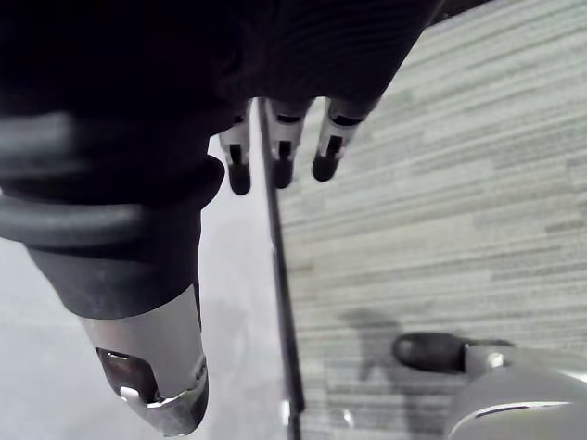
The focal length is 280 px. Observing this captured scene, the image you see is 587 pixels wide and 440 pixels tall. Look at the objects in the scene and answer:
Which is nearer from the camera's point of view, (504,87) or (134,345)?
(134,345)

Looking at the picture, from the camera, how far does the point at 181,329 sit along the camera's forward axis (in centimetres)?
7.8

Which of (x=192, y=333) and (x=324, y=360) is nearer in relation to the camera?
(x=192, y=333)

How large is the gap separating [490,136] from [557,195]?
14.8 cm

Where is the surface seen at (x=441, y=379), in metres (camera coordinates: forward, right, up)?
(0.466, 0.248, -0.267)

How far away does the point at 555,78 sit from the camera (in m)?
0.50

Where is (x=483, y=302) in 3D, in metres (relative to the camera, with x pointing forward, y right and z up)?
(0.467, 0.314, -0.136)

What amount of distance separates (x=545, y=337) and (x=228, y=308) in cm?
48.8

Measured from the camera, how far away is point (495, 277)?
0.47 meters

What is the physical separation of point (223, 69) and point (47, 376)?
0.31 meters

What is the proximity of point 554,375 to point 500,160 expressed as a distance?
1.311 ft

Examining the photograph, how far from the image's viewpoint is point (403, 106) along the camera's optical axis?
0.61 metres

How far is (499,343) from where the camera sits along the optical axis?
44.3cm

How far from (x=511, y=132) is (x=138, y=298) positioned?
642 mm

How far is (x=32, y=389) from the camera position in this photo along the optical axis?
8.50 inches

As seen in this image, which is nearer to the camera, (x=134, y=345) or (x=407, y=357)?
(x=134, y=345)

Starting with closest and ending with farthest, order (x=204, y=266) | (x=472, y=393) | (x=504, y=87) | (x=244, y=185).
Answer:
1. (x=244, y=185)
2. (x=472, y=393)
3. (x=204, y=266)
4. (x=504, y=87)

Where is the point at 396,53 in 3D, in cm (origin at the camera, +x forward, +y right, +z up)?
(7.0, 2.5, 4.1)

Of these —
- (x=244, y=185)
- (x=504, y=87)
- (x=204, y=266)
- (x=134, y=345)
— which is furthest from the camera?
(x=504, y=87)

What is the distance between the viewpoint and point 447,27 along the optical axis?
61.3 centimetres

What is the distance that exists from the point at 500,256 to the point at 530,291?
66mm

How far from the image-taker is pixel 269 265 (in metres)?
0.60

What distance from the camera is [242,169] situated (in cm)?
14.3
